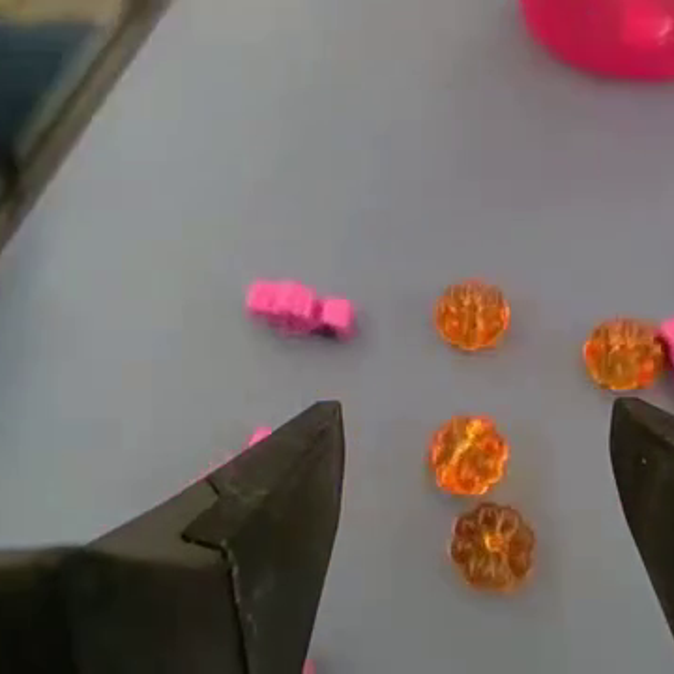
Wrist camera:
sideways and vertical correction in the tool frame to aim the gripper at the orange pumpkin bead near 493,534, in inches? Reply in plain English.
To line the gripper up with the orange pumpkin bead near 493,534 in its own frame, it should move 0.4 in right and 2.3 in down.
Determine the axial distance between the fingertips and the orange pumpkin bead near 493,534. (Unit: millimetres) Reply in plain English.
For the fingertips to be even with the orange pumpkin bead near 493,534, the arm must advance 46 mm.
